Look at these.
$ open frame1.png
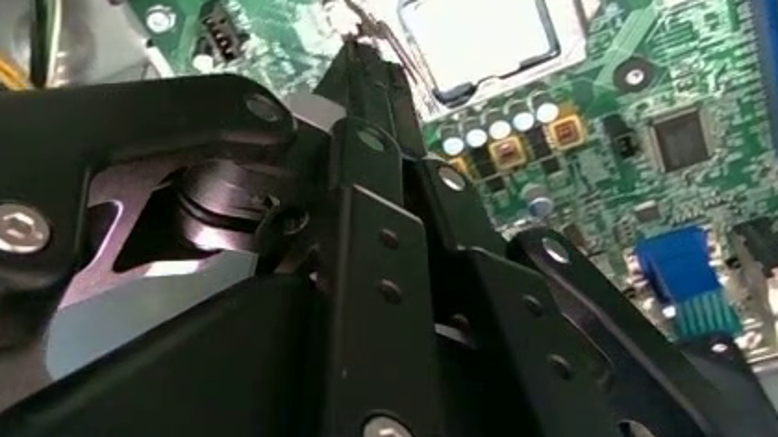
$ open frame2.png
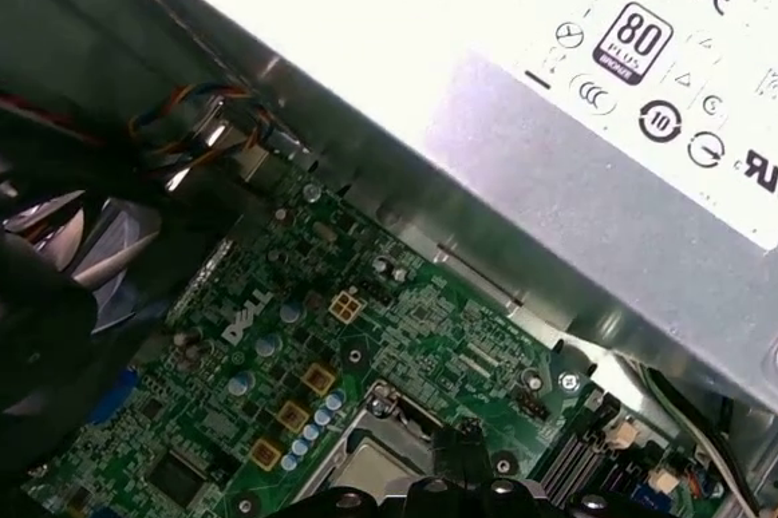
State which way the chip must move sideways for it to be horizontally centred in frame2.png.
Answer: right
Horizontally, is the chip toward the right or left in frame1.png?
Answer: right
